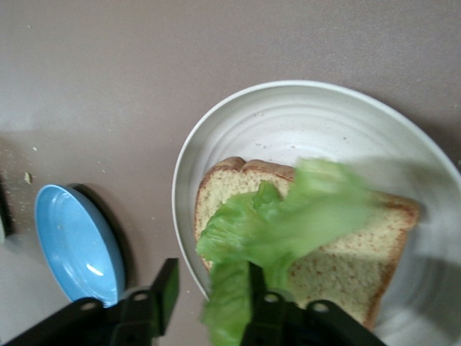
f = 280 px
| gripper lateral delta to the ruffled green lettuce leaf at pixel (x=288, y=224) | right: 0.040 m |
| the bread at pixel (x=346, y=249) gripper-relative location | right: 0.076 m; up: 0.017 m; back: 0.004 m |
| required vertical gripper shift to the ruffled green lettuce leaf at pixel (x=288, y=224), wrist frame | up: 0.035 m |
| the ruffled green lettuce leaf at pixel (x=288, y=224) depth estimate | 0.147 m |
